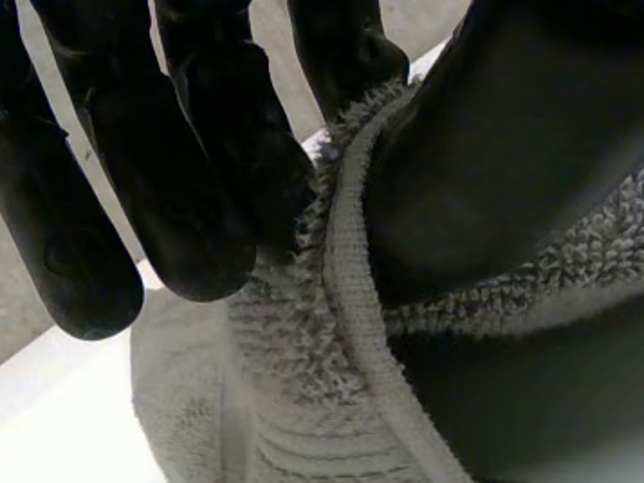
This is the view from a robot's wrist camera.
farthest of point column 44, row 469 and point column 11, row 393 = point column 11, row 393
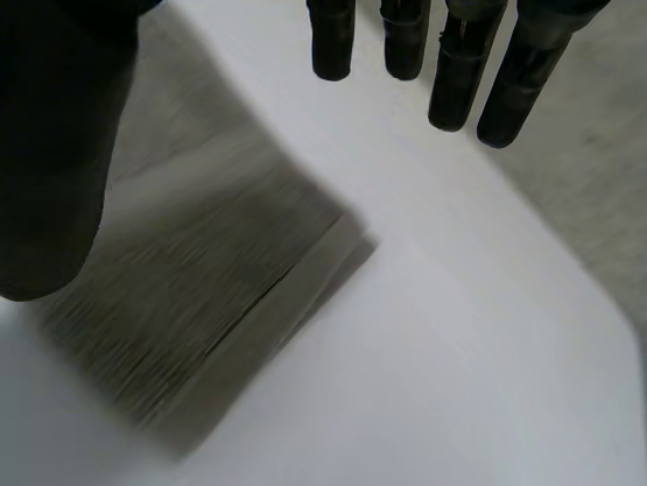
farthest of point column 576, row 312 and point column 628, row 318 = point column 628, row 318
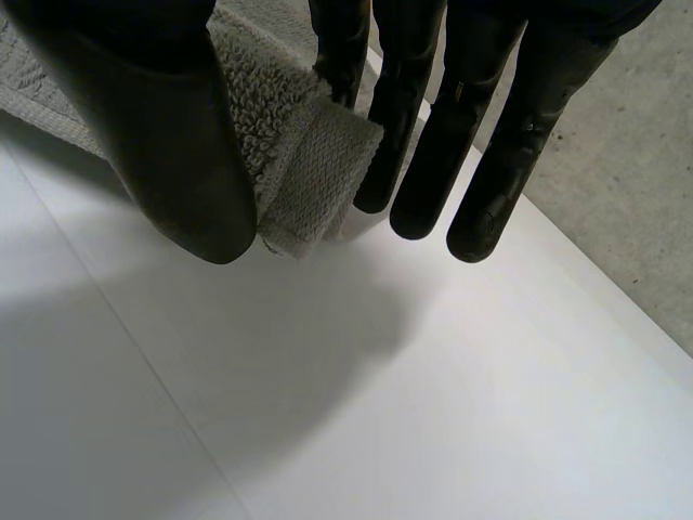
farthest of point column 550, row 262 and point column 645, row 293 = point column 645, row 293
